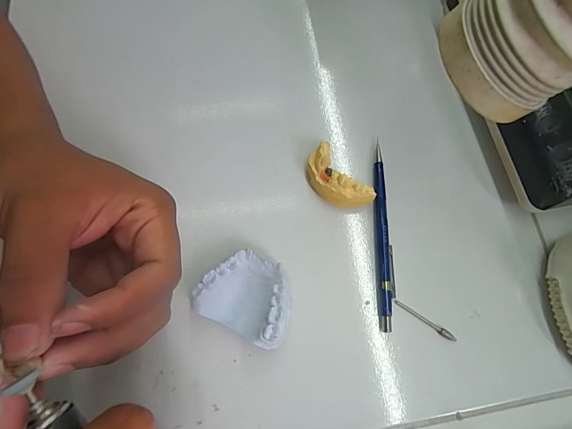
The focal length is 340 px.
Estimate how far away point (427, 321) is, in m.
0.228
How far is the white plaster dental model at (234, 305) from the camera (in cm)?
22.4
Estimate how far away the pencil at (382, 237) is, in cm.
24.6
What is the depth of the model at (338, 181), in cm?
24.7
